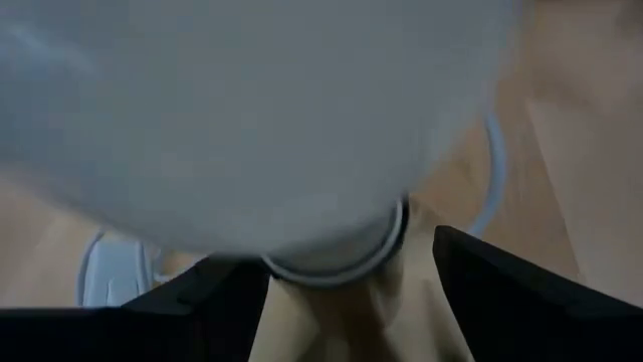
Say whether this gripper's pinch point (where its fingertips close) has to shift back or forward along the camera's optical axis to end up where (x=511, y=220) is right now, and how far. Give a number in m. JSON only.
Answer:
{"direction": "forward", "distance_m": 0.061}

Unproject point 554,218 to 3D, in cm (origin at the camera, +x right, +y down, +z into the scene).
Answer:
(12.1, 1.8, 16.9)

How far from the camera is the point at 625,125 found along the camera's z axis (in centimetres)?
19.9

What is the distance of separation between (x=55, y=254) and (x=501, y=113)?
290 millimetres

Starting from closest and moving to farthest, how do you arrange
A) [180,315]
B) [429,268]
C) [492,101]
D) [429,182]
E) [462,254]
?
[180,315] → [462,254] → [429,268] → [429,182] → [492,101]

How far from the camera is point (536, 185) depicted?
182 mm

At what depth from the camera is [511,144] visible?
0.201m

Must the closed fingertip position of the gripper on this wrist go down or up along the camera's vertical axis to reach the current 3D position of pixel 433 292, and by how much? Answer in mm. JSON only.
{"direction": "down", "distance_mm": 32}

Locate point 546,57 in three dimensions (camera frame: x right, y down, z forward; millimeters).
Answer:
(169, -96, 245)

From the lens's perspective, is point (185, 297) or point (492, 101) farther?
point (492, 101)

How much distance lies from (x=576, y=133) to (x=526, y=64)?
2.82 inches

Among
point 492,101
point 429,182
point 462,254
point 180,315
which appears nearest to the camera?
point 180,315

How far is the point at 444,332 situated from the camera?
0.143m

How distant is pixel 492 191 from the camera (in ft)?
0.598

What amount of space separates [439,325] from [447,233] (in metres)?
0.069

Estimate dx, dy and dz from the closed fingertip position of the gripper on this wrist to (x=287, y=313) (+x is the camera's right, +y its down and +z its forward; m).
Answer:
(-0.027, 0.042, 0.044)

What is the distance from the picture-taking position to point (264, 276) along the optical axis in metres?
0.096

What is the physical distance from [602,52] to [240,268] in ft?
0.999

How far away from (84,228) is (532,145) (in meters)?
0.278

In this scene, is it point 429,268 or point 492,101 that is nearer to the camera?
point 429,268

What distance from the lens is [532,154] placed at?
0.637ft

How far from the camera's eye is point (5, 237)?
0.197 metres

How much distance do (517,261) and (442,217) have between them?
0.101 m

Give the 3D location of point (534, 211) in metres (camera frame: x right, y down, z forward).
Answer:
(0.113, 0.015, 0.172)

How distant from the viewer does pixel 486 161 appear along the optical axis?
195 mm

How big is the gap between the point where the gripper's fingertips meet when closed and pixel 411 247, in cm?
6.9
